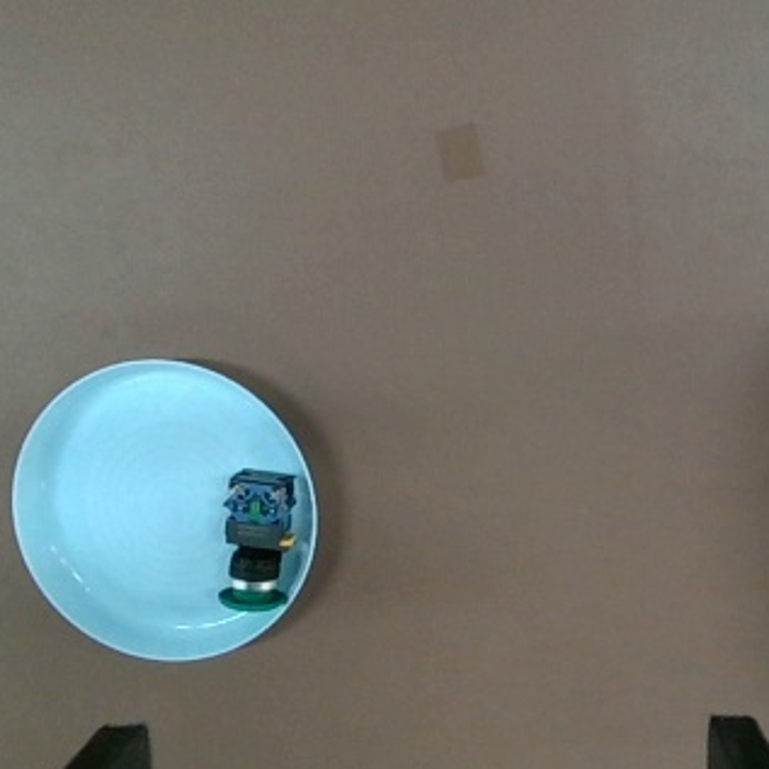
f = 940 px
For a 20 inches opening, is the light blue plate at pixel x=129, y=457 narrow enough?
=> Yep.
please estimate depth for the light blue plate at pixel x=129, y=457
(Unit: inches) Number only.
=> 22.4
